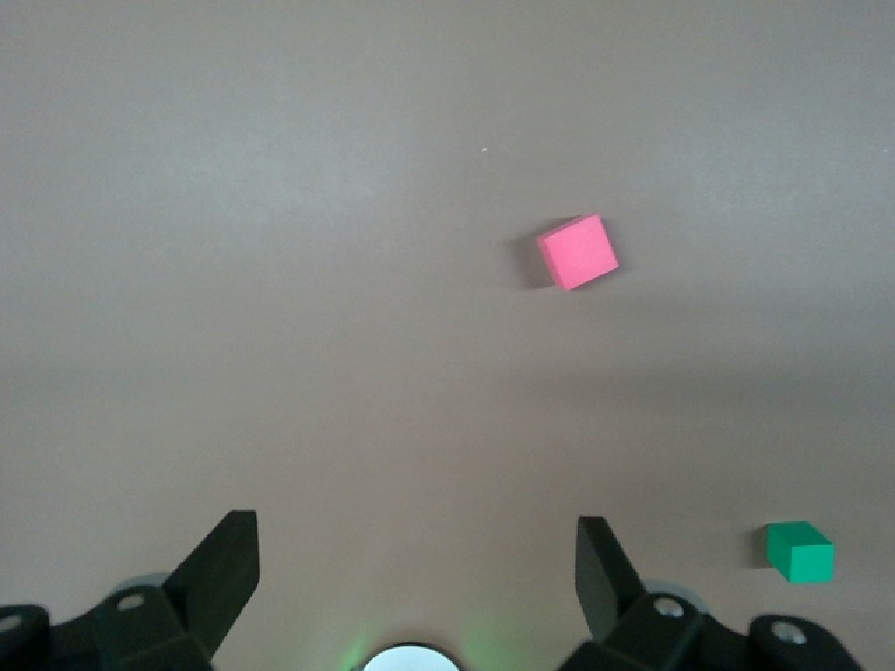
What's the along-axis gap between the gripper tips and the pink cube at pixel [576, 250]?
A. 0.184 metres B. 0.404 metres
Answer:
B
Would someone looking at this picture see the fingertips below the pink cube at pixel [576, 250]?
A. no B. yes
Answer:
B
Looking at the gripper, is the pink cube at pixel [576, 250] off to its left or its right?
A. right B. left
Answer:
A
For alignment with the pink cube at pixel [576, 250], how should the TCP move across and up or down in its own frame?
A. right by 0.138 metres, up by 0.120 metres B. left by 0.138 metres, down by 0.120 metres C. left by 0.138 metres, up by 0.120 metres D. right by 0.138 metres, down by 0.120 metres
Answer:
A
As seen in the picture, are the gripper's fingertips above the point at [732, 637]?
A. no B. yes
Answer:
B
